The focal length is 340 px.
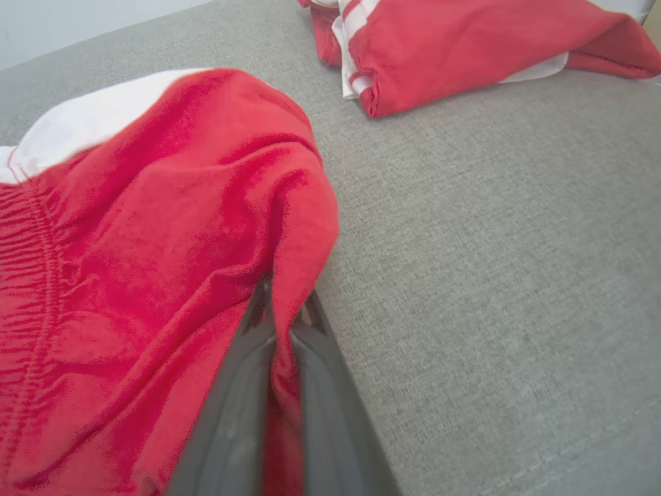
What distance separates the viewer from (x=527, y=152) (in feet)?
0.567

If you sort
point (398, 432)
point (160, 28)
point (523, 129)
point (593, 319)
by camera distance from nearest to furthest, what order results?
point (398, 432) < point (593, 319) < point (523, 129) < point (160, 28)

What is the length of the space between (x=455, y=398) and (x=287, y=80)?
19.6 cm

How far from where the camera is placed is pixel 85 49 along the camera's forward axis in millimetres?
287

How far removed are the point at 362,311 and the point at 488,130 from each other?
119 millimetres

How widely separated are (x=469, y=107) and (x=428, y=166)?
5.1cm

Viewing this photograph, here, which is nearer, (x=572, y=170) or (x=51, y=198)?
(x=51, y=198)

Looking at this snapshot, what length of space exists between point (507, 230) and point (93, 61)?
0.321m

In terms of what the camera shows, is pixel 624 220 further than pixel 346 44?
No

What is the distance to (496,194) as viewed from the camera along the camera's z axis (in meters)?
0.158

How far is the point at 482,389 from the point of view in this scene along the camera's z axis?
113 millimetres

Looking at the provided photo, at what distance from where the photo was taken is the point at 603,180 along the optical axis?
163 mm

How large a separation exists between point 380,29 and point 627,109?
13.9 cm

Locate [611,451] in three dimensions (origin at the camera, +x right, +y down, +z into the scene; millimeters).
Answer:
(85, 61, 102)

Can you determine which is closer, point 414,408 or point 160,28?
point 414,408

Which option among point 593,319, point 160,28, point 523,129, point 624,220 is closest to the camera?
point 593,319

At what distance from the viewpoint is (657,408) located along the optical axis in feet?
0.357

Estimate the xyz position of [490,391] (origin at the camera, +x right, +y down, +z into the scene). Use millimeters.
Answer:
(52, 47, 112)

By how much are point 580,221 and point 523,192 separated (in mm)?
25

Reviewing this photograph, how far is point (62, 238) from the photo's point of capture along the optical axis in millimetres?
114

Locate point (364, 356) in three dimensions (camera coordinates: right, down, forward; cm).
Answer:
(1.2, 3.9, 11.9)

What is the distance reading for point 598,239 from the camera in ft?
0.477

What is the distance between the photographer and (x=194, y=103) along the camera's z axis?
0.409ft
